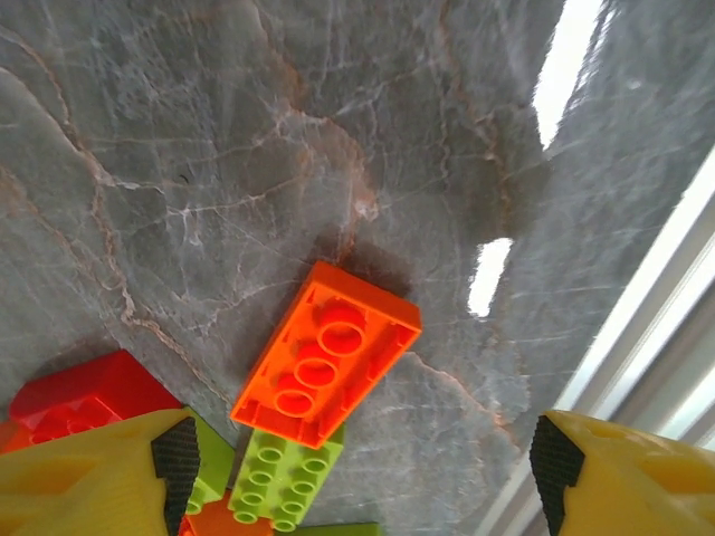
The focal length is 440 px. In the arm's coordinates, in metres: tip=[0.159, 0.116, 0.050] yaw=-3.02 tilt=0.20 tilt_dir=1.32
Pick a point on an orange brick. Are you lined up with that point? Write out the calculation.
Orange brick: at (346, 329)
Where the gripper would land: (371, 327)
Error right in the picture: about -0.006 m
Error up in the picture: about -0.003 m
Picture right, in the arm's axes = (cos(yaw), sin(yaw)) = (cos(-3.02), sin(-3.02)) = (-0.993, -0.121)
Picture up, in the arm's axes = (-sin(yaw), cos(yaw)) = (0.121, -0.993)
Move = error right * picture right + error up * picture up = -0.006 * (-0.993, -0.121) + (-0.003) * (0.121, -0.993) = (0.006, 0.004) m
Target = tip + move = (0.159, 0.116) + (0.006, 0.004) = (0.165, 0.120) m
Length of the move = sqrt(0.006^2 + 0.004^2) = 0.007 m
Lined up (within 0.02 m)? 0.007 < 0.02, so yes
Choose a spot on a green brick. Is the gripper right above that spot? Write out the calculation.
Green brick: at (284, 474)
Where the gripper would land: (371, 327)
Error right in the picture: about -0.032 m
Error up in the picture: about -0.077 m
Picture right, in the arm's axes = (cos(yaw), sin(yaw)) = (cos(-3.02), sin(-3.02)) = (-0.993, -0.121)
Picture up, in the arm's axes = (-sin(yaw), cos(yaw)) = (0.121, -0.993)
Move = error right * picture right + error up * picture up = -0.032 * (-0.993, -0.121) + (-0.077) * (0.121, -0.993) = (0.022, 0.080) m
Target = tip + move = (0.159, 0.116) + (0.022, 0.080) = (0.181, 0.196) m
Length of the move = sqrt(0.022^2 + 0.080^2) = 0.083 m
Lined up (within 0.02 m)? 0.083 >= 0.02, so no
